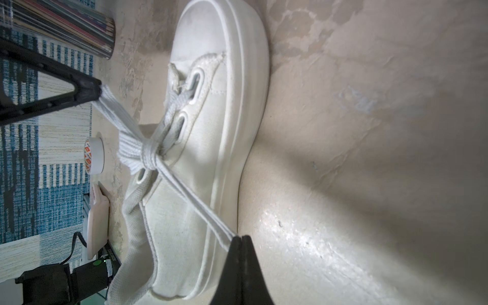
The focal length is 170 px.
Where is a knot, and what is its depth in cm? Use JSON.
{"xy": [150, 144], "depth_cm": 11.9}
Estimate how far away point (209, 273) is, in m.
0.13
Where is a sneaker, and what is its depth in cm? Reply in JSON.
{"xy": [185, 164], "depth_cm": 12.2}
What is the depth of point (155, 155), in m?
0.12
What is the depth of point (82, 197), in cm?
59.7
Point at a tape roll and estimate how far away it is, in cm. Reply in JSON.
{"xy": [94, 145], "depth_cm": 43.2}
